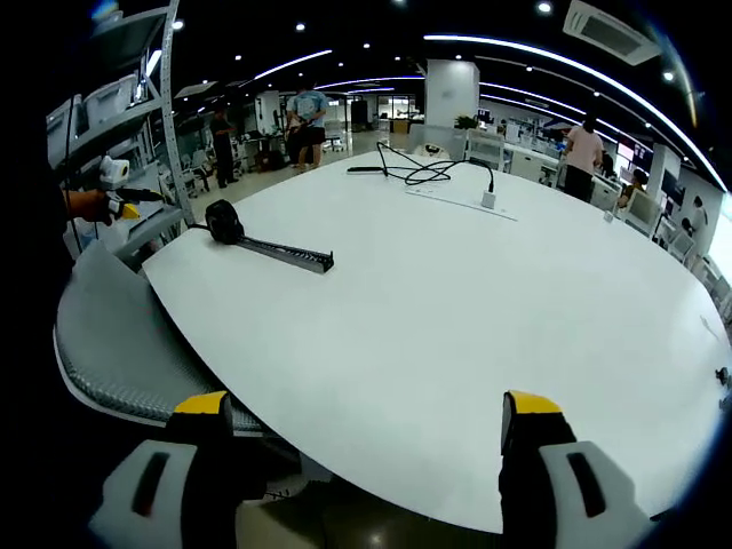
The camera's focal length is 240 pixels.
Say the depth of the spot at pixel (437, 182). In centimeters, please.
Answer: roughly 70.2 centimeters
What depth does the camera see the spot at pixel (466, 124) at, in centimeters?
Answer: roughly 292.7 centimeters
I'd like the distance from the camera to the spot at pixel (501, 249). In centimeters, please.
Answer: roughly 39.2 centimeters
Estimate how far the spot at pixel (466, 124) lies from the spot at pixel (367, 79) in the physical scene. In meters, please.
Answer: roughly 3.554 meters
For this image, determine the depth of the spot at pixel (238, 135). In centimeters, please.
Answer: roughly 441.4 centimeters
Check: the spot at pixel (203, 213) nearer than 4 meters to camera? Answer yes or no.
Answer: yes
